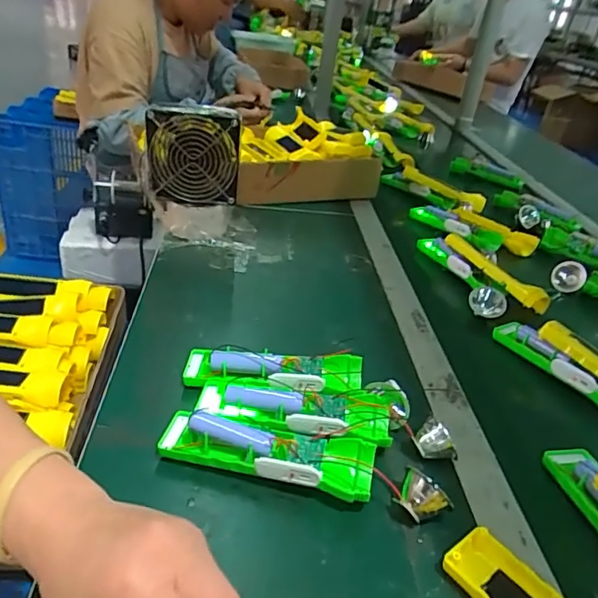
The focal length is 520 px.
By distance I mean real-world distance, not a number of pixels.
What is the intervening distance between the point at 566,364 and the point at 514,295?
14.9 cm

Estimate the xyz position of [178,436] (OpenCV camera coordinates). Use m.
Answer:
(-0.095, 0.109, 0.409)

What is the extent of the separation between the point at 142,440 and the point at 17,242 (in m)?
1.805

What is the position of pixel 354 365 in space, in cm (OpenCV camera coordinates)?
(5.3, 6.3, 49.4)

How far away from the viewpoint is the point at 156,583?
0.729 ft

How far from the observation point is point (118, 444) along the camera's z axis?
1.339 feet

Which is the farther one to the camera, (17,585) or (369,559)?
(17,585)

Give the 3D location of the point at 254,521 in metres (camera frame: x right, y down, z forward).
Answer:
(-0.032, 0.161, 0.374)

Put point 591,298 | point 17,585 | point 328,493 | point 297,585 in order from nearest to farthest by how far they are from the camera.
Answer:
point 297,585 < point 328,493 < point 17,585 < point 591,298

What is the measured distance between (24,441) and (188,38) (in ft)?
3.727

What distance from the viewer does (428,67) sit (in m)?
2.441

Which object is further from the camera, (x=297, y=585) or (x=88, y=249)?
(x=88, y=249)

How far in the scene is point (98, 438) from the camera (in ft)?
1.361

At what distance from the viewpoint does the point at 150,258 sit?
105.3 centimetres

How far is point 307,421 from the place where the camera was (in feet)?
1.369

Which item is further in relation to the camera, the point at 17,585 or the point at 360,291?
the point at 360,291

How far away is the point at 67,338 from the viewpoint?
26.98 inches

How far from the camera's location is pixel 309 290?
64.9 centimetres

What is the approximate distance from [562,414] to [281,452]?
0.347 meters

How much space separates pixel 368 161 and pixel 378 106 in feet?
2.703

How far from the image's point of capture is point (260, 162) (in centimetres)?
83.7

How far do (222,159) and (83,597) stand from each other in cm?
57.4

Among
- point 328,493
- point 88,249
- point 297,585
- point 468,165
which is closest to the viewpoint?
point 297,585
